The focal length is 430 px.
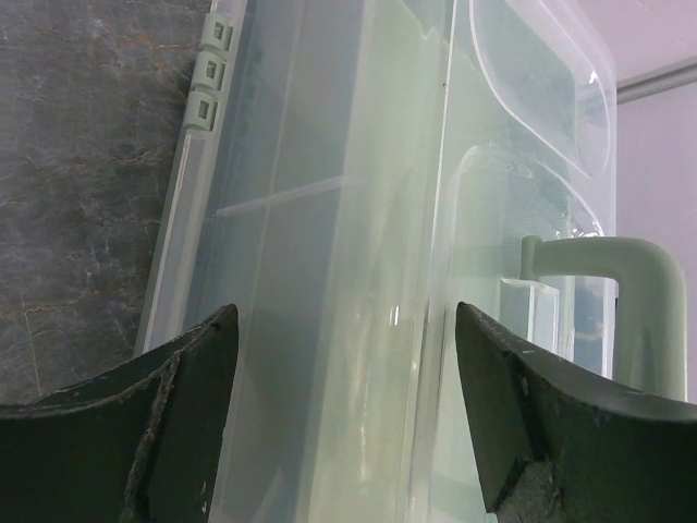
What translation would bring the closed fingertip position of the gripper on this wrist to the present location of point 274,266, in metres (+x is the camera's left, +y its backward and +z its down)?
(0.027, -0.004, -0.018)

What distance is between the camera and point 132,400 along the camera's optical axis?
0.08 metres

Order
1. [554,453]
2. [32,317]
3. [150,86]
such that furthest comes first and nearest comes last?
[150,86] > [32,317] > [554,453]

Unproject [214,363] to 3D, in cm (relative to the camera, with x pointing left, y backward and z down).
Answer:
(3.9, -11.7, 2.8)

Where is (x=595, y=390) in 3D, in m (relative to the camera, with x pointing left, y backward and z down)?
(-0.044, -0.077, 0.023)

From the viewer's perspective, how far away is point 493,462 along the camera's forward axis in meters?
0.11

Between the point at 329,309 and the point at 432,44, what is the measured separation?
0.11 m

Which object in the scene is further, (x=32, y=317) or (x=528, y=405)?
(x=32, y=317)

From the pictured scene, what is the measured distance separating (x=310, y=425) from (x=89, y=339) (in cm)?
19.2

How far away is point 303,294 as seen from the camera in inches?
5.47

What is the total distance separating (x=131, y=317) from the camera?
0.27 meters

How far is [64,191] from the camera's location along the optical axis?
247 millimetres

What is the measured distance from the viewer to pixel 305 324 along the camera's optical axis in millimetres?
135

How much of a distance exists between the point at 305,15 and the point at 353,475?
16.8 centimetres

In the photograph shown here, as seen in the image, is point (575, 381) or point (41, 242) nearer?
point (575, 381)

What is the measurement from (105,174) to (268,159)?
152 mm

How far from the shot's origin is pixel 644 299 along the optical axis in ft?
0.47

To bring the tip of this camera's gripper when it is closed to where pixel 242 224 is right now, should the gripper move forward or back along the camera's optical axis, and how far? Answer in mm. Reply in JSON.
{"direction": "forward", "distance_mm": 26}

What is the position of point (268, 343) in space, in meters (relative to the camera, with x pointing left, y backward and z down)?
(0.029, -0.145, 0.027)

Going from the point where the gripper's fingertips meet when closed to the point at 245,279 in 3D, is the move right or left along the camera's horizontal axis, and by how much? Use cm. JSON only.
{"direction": "left", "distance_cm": 4.0}

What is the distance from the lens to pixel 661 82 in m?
0.64

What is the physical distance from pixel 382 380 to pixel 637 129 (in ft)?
2.46

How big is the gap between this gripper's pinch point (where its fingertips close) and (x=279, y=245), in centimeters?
3.6

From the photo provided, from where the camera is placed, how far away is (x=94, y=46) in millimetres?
262

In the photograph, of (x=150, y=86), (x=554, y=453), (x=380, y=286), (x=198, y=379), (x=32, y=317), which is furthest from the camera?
(x=150, y=86)

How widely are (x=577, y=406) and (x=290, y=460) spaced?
0.285 feet

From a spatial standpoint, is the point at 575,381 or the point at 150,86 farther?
the point at 150,86
